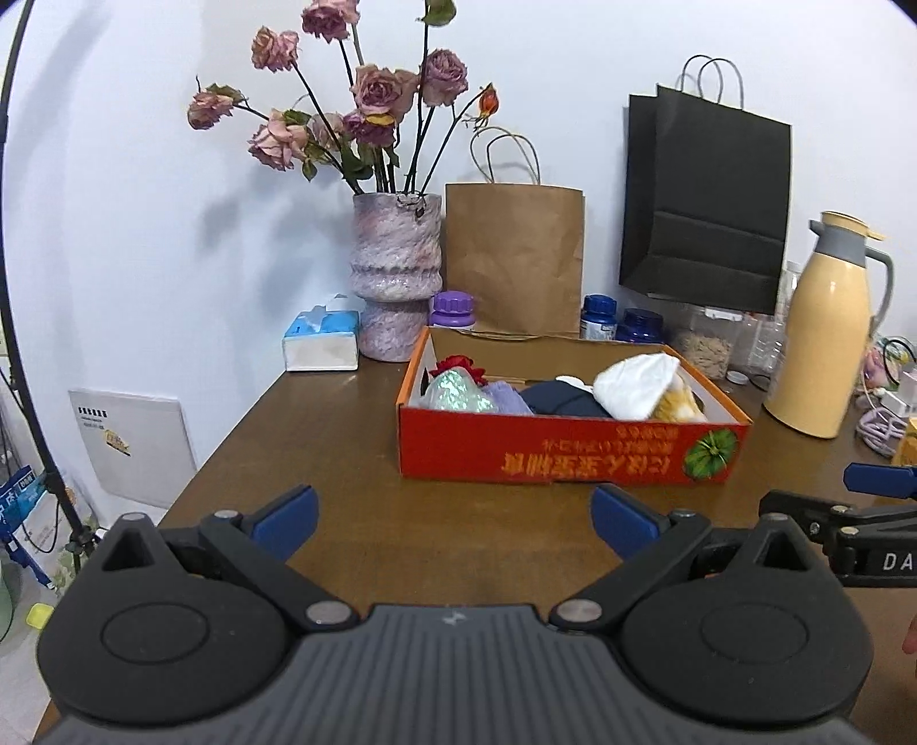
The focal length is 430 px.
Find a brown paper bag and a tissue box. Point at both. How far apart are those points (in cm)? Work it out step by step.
Brown paper bag: pixel (514, 239), depth ≈ 57.7 cm
Tissue box: pixel (326, 348), depth ≈ 55.7 cm
Offset across the image ≈ 30.0 cm
Depth offset = 57.7 - 55.7 = 2.0 cm
Distance = √(offset across the image² + depth offset²) = √(30.0² + 2.0²) = 30.1 cm
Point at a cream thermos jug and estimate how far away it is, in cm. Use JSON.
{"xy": [813, 391], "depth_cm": 43.0}
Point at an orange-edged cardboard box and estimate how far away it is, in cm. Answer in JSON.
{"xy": [450, 446], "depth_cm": 34.4}
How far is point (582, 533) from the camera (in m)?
0.306
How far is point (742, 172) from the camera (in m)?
0.478
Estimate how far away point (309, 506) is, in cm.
12.6
